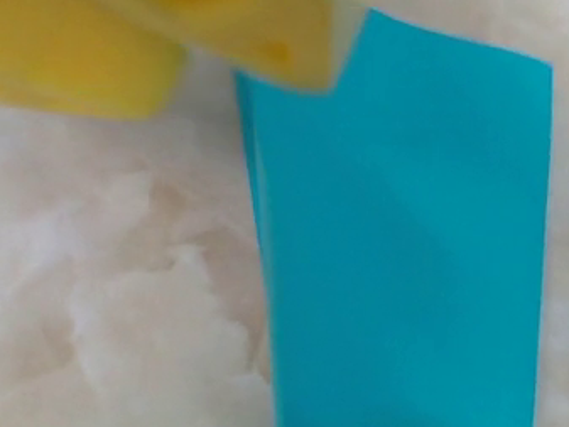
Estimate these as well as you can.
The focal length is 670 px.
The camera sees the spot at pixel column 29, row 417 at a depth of five inches.
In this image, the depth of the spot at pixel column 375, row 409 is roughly five inches.
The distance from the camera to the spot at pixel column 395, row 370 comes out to five inches.
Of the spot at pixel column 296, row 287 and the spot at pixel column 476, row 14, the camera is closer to the spot at pixel column 296, row 287.
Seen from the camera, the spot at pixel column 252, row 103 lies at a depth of six inches.
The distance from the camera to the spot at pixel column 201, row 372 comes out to five inches.
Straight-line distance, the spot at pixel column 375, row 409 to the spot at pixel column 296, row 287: one inch.
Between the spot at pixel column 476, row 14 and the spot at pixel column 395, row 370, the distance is four inches.
